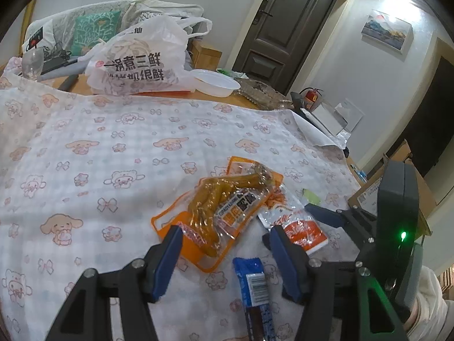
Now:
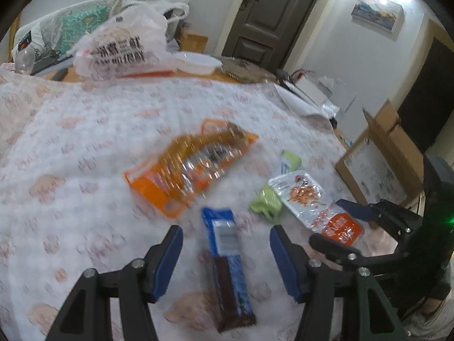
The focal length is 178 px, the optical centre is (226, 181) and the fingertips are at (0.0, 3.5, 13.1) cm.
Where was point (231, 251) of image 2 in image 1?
[263, 301]
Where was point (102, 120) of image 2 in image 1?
[118, 148]
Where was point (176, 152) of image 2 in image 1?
[206, 200]
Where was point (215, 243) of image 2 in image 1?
[249, 295]
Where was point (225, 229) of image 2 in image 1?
[257, 280]
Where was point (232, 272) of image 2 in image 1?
[263, 320]
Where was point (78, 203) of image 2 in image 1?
[101, 250]
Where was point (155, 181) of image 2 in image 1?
[186, 233]
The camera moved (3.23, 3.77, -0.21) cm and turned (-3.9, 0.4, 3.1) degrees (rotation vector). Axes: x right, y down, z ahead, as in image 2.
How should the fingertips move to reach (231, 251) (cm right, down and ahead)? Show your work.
Same point in image 1: (263, 301)
Lens distortion: too large to triangulate
Estimated depth ≈ 13.7 cm
Right of the camera ≈ 0.4 cm
Down from the camera ≈ 5.7 cm
From the fingertips = (right, down, depth) - fingertips = (0.4, 5.7, 13.7) - (0.0, 3.5, 13.1) = (0.4, 2.2, 0.6) cm
Would closing now pinch that exact spot? no
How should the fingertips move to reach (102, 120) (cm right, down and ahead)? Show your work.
Same point in image 1: (118, 148)
Lens distortion: too large to triangulate
Estimated depth ≈ 20.1 cm
Right of the camera ≈ -17.9 cm
Down from the camera ≈ -8.8 cm
From the fingertips = (right, down, depth) - fingertips = (-17.9, -8.8, 20.1) - (0.0, 3.5, 13.1) = (-17.9, -12.3, 7.0) cm
Would closing now pinch that exact spot? no
